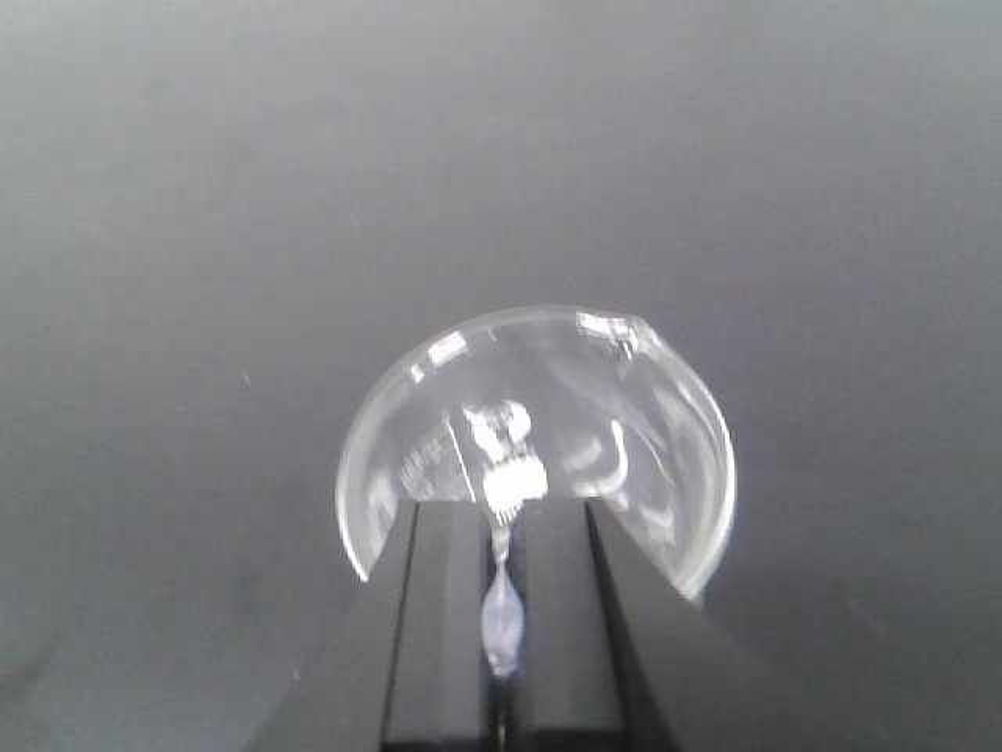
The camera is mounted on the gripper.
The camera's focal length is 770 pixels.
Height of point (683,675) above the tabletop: 0.150 m
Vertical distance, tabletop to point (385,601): 0.140 m
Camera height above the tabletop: 0.222 m
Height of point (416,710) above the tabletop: 0.151 m
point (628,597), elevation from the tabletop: 0.141 m
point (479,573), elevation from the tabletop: 0.137 m
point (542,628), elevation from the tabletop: 0.141 m
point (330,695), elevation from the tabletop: 0.151 m
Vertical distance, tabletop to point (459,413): 0.067 m
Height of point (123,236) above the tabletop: 0.000 m
